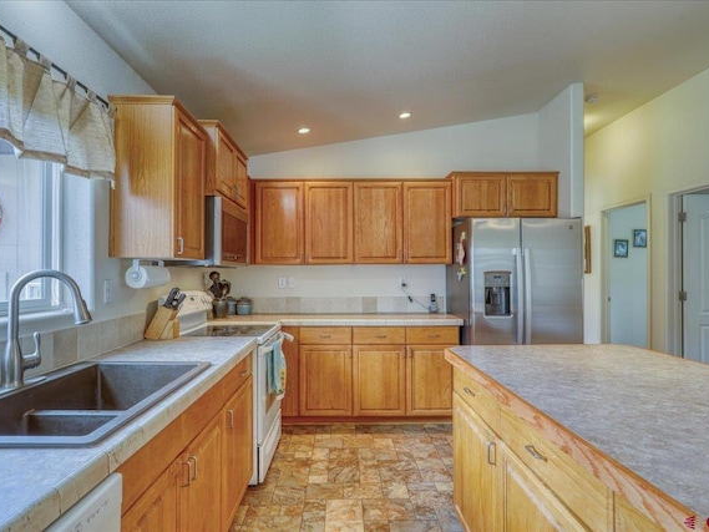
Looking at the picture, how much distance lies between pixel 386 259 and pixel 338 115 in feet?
4.42

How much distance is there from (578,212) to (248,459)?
124 inches

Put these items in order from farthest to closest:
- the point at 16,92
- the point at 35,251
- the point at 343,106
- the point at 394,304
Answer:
the point at 394,304 > the point at 343,106 > the point at 35,251 > the point at 16,92

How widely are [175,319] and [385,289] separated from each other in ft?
6.89

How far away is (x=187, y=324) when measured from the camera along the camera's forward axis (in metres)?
2.71

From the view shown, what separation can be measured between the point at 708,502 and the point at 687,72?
381 centimetres

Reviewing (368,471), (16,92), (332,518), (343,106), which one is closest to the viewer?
(16,92)

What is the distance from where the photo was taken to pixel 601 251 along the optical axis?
169 inches

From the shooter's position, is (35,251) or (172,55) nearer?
(35,251)

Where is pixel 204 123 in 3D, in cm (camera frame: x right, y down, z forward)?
(-94, -89, 241)

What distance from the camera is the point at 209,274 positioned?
3587 millimetres

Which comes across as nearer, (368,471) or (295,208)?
(368,471)

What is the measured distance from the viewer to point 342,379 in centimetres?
323

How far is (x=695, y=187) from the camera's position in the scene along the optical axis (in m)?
3.10

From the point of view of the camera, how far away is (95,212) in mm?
1847

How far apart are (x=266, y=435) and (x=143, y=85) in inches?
92.0

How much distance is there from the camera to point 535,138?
390 centimetres

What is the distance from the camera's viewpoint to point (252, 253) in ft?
11.7

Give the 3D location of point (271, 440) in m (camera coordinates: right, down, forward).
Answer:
(-0.57, 1.21, 2.63)

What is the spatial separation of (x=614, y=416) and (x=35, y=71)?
7.16 ft

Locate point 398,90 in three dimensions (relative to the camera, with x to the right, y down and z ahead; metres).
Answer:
(0.34, -1.34, 2.89)

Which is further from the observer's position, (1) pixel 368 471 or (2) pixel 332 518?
(1) pixel 368 471

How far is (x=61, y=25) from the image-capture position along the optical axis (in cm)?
168
